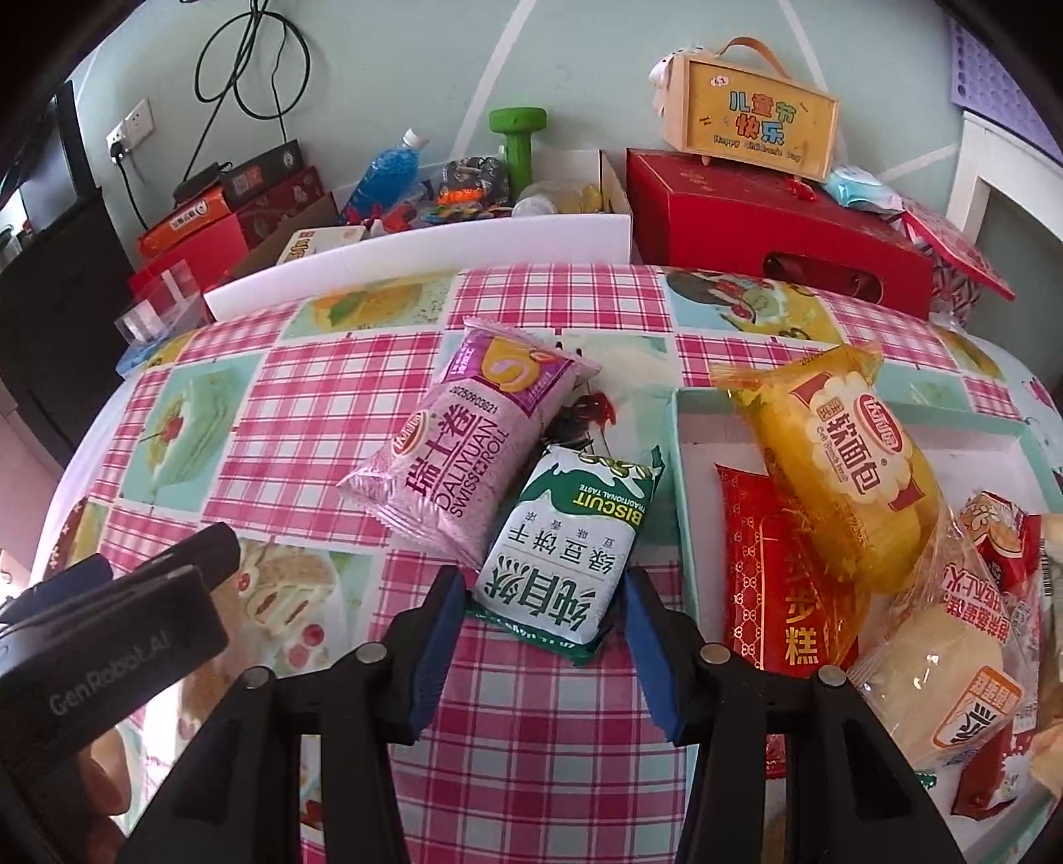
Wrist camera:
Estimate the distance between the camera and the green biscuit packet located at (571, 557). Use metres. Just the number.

0.118

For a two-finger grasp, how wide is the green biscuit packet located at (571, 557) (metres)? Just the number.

0.039

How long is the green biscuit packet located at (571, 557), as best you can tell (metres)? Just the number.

0.063

